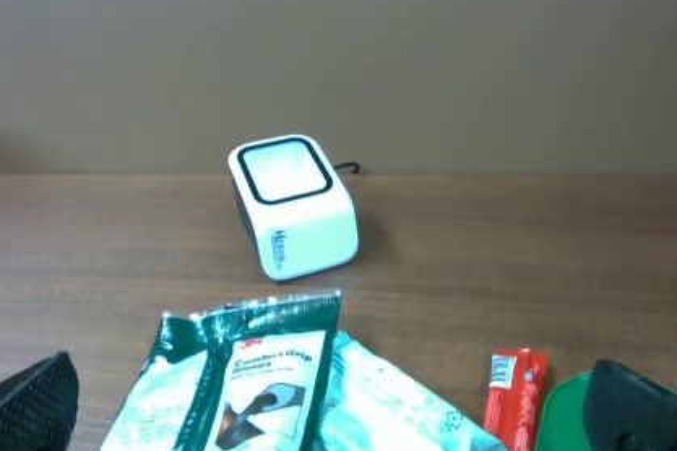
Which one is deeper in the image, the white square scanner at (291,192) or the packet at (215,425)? the white square scanner
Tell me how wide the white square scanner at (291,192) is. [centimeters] approximately 9.2 cm
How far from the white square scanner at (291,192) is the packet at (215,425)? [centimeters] approximately 21.4 cm
